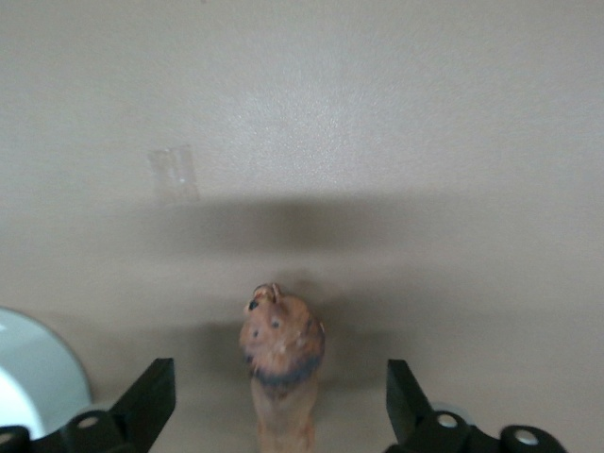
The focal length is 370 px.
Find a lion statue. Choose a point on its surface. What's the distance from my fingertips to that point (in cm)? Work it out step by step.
Where the fingertips would meet: pixel (282, 368), depth: about 16.4 cm
Lion statue: pixel (281, 355), depth: about 13.2 cm
Ahead = object depth - fingertip depth = 13.2 - 16.4 = -3.2 cm
Right of the fingertips: about 0.2 cm
Down from the fingertips: about -1.7 cm
Total distance = sqrt(ahead^2 + right^2 + down^2) = sqrt((-3.2)^2 + 0.2^2 + (-1.7)^2) = 3.6 cm
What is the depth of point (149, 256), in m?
0.199
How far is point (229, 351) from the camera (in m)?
0.207
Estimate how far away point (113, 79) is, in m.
0.185
